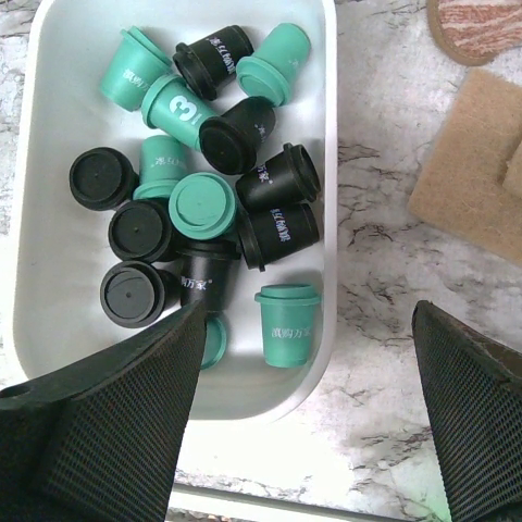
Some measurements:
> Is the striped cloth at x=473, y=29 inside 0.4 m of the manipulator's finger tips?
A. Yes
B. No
A.
